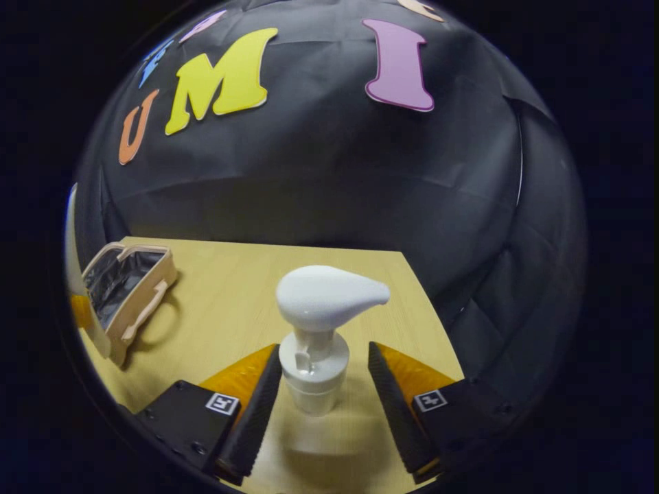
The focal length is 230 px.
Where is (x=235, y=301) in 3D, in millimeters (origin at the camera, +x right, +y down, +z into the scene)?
(-171, 110, 374)

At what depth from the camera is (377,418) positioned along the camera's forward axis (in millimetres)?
187

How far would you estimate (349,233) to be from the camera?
61.5cm

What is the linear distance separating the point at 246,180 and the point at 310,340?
55.1cm

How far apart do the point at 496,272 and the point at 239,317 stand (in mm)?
776

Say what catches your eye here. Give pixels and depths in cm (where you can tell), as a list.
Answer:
- white pump bottle (318,309)
- open suitcase (125,294)
- table (242,288): 41.1 cm

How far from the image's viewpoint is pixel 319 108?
0.45m

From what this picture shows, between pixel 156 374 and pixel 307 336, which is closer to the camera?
pixel 307 336

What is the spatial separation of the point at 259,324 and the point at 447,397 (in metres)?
0.32

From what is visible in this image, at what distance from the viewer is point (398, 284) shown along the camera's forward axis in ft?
1.48

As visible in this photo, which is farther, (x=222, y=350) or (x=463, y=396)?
(x=222, y=350)

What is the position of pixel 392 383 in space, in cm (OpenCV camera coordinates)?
(3.4, 7.8, 9.2)

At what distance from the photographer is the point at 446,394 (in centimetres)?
6.6

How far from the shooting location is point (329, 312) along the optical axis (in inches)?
3.68

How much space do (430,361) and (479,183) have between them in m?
0.54

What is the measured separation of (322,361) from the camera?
0.411 ft

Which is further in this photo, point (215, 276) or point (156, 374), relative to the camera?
point (215, 276)

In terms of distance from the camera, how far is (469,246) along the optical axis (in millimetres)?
610
